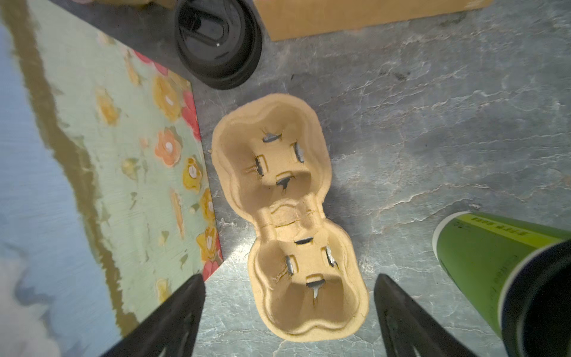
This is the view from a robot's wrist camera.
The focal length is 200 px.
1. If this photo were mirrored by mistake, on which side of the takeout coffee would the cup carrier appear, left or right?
right
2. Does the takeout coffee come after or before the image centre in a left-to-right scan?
after
